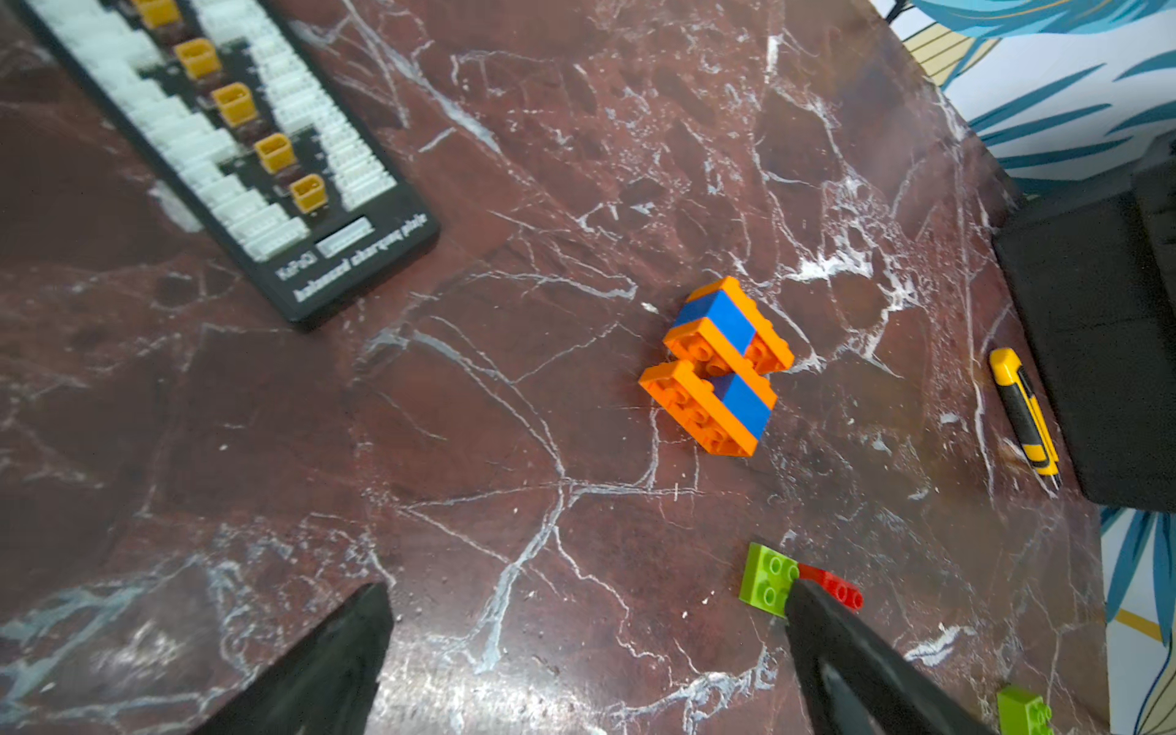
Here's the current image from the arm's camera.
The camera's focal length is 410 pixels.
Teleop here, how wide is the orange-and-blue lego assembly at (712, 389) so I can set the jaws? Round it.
The orange-and-blue lego assembly at (712, 389) is approximately 7 cm in width.
